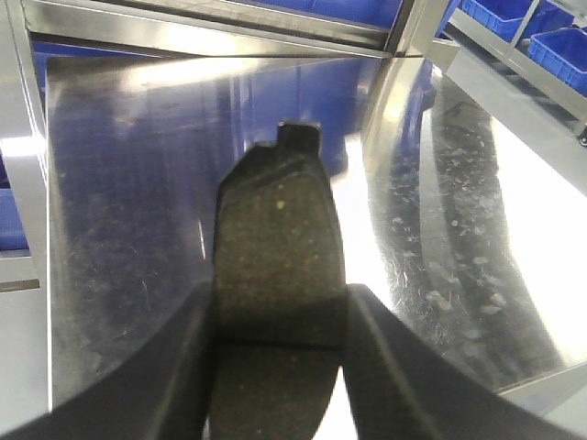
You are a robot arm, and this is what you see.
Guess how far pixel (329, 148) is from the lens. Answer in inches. 21.7 inches
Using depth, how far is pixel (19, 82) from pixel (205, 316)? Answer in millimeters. 592 millimeters
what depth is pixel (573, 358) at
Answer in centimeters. 39.2 centimeters
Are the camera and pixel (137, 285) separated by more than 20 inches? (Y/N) N
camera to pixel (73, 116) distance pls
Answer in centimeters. 50.1 centimeters
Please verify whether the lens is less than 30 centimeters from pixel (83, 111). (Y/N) N
